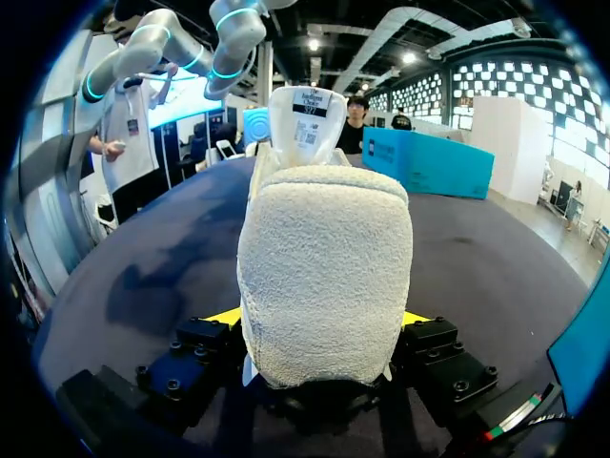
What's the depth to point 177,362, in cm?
About 4.7 centimetres.
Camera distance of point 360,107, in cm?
About 137.8 centimetres.
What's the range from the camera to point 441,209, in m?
About 0.340 metres.
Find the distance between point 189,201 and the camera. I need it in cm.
About 37.6 centimetres.
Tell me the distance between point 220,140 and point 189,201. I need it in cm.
About 361.4 centimetres.
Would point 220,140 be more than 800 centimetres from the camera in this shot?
Nope.
